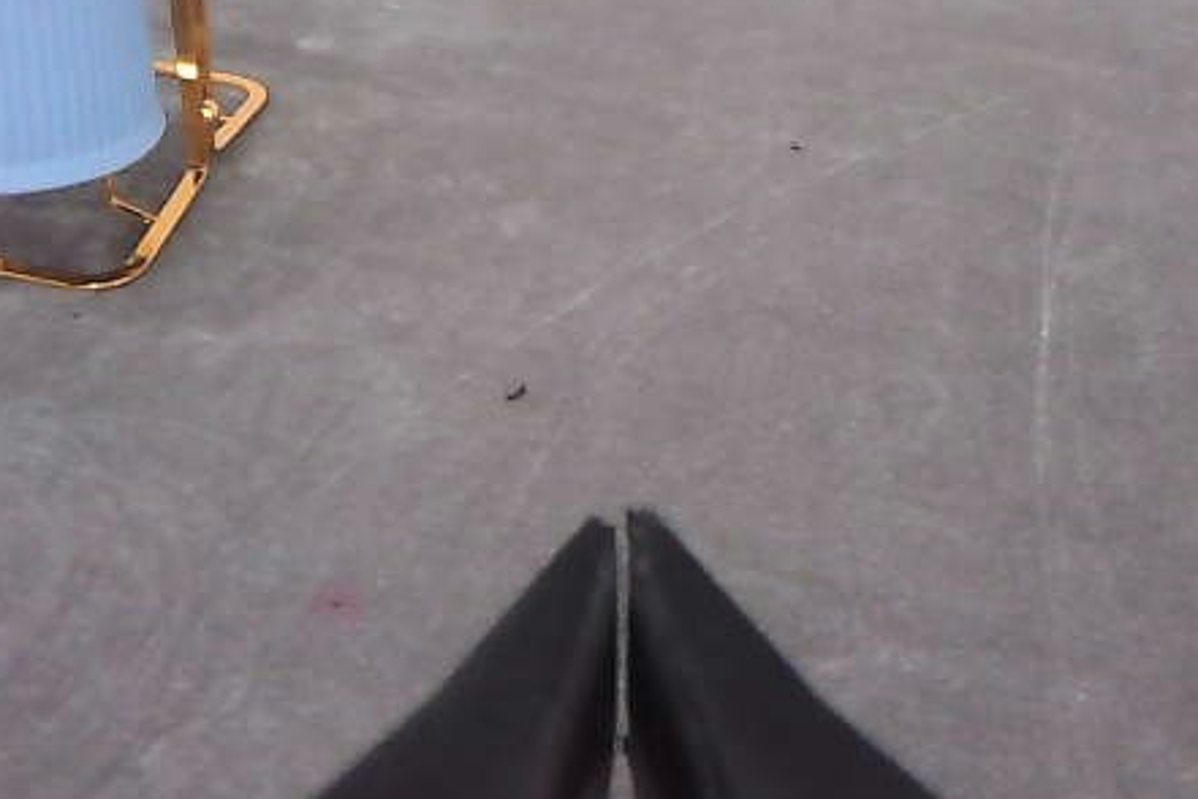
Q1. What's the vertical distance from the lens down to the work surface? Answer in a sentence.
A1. It's 20 centimeters up.

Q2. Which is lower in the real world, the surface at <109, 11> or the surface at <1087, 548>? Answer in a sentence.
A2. The surface at <1087, 548> is lower.

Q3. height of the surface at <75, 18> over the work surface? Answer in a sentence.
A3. It's 8 centimeters up.

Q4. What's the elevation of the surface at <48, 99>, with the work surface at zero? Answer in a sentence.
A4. It's 6 centimeters up.

